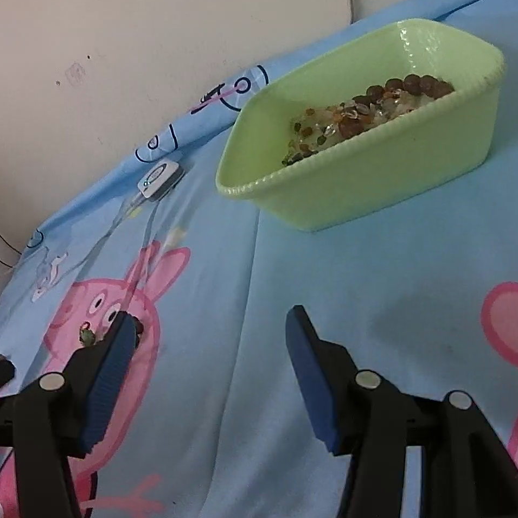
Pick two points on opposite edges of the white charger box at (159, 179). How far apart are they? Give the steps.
Physical size ≈ 6.2 cm
Edge pixels: (143, 197), (177, 162)
Size in the image = √((177 - 143)² + (197 - 162)²) = 49 px
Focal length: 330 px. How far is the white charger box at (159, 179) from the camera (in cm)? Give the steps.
Distance = focal length × physical size / size in the image = 330 × 6.2 / 49 = 41.8 cm
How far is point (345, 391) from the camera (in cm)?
7.3
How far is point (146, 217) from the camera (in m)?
0.39
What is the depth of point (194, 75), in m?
0.43
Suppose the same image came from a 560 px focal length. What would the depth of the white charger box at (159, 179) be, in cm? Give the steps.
Distance = focal length × physical size / size in the image = 560 × 6.2 / 49 = 70.9 cm
